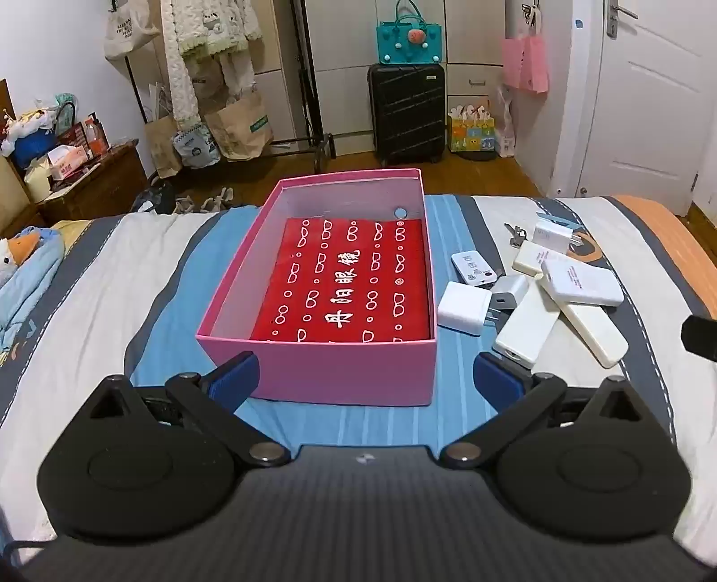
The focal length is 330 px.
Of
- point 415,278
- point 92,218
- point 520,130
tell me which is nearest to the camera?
point 415,278

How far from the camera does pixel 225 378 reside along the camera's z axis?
10.3cm

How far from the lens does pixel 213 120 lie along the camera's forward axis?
4.399 feet

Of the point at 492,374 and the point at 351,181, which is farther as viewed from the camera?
the point at 351,181

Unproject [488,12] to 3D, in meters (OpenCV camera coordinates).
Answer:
(0.653, -1.374, 1.232)

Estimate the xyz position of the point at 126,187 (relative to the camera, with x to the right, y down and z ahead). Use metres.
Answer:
(-0.888, -0.340, 1.001)

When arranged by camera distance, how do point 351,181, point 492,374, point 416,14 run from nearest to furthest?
point 492,374, point 351,181, point 416,14

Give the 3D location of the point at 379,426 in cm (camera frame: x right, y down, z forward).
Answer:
(1.6, 14.0, 29.2)

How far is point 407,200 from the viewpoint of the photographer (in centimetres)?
46.6

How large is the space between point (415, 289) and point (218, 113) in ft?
4.612

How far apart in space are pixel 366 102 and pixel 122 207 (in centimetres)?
125.9

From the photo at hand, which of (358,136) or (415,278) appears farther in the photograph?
(358,136)

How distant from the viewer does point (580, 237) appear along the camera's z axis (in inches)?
17.98

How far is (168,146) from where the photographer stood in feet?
4.617

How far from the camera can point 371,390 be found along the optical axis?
0.919 ft

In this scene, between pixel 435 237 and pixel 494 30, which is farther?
pixel 494 30

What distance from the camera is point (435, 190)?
1456 mm

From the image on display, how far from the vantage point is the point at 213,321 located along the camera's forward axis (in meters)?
0.288

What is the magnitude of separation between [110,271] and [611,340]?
2.676ft

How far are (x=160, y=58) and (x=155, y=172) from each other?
66.3 centimetres

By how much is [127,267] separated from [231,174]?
4.633ft

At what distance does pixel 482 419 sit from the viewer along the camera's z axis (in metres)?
0.280

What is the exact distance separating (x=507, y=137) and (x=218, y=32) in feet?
5.043
